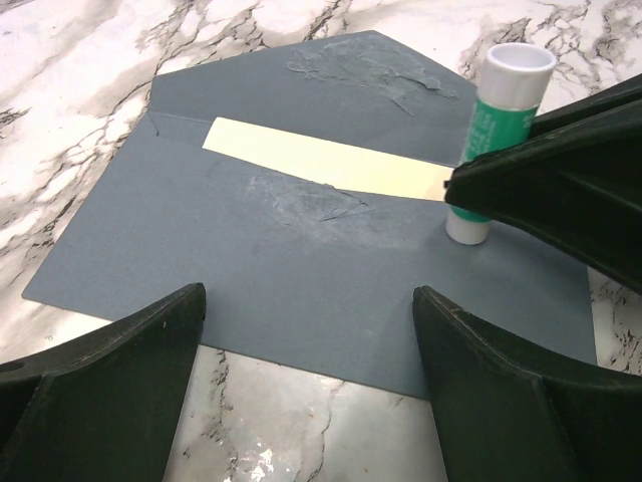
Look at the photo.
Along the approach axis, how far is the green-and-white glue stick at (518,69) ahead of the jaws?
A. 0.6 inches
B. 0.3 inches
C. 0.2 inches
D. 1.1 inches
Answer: D
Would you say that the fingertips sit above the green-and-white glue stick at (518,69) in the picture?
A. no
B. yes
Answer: A
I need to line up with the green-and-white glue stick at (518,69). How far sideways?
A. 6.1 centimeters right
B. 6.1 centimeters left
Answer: A
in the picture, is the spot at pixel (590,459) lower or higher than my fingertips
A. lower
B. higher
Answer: A
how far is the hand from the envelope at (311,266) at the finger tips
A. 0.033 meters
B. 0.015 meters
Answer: B
